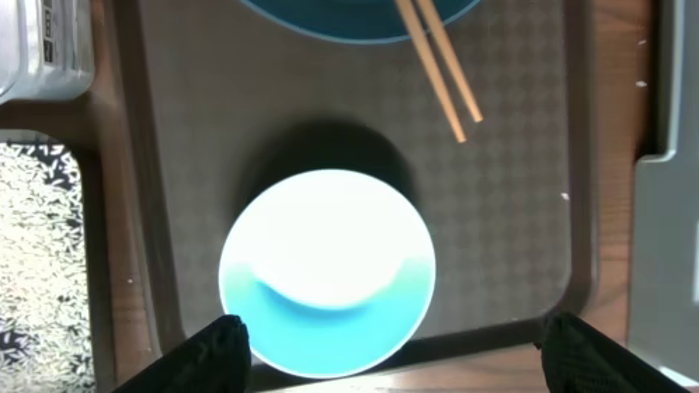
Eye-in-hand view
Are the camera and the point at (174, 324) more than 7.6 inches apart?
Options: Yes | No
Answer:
Yes
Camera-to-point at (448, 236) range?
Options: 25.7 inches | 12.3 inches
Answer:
12.3 inches
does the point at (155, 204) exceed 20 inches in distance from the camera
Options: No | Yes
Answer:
No
